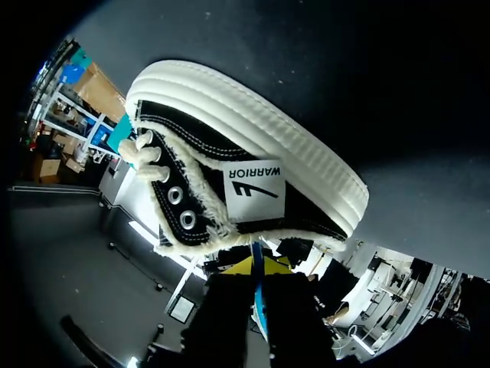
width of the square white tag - 35mm.
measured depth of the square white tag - 93mm.
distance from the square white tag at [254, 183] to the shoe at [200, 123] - 51mm.
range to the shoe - 88mm.
